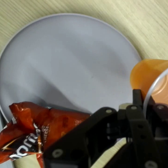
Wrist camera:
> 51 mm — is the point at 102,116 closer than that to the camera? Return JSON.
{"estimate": false}
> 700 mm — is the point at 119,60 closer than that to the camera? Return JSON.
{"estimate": true}
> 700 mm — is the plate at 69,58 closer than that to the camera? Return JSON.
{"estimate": true}
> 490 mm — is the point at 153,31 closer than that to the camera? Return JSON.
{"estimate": true}
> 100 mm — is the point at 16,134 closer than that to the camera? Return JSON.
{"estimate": false}
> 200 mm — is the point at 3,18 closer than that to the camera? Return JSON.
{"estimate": false}
